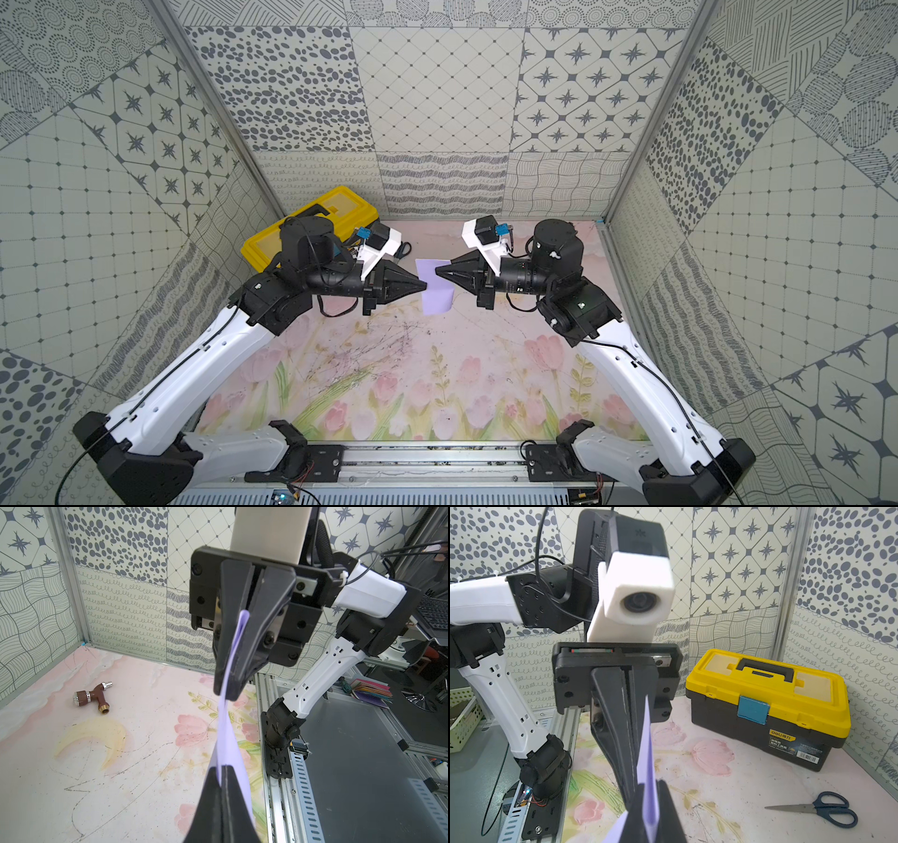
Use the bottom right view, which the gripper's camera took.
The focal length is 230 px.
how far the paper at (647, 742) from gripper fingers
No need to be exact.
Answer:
3 cm
